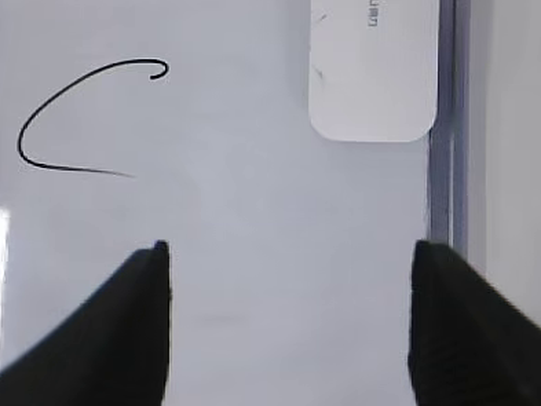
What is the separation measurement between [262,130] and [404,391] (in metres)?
0.154

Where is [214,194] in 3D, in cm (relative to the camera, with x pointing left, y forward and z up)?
(3.1, 36.8, 0.5)

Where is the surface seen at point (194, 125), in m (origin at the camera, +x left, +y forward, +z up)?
(0.042, 0.369, 0.042)

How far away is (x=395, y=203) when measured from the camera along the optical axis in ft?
1.146

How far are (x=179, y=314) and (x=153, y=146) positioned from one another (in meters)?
0.092

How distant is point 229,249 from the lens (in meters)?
0.368

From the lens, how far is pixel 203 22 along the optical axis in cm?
36.6

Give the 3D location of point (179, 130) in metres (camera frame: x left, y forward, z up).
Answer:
(0.050, 0.371, 0.040)

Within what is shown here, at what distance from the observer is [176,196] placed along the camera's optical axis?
37.2 cm

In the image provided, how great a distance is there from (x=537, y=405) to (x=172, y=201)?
12.22 inches

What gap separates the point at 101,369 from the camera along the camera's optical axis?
0.275 feet

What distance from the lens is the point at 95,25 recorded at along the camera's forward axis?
0.377 m

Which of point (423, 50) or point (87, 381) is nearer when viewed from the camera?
point (87, 381)

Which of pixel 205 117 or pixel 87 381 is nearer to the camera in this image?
pixel 87 381

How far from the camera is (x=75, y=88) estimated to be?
0.381 metres

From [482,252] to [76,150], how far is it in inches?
8.95

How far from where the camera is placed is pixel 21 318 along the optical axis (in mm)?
389

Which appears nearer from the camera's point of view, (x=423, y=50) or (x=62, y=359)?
(x=62, y=359)

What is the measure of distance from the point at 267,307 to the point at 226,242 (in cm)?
4.1

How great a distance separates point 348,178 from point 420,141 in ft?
0.137

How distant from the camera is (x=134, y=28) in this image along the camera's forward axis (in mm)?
373
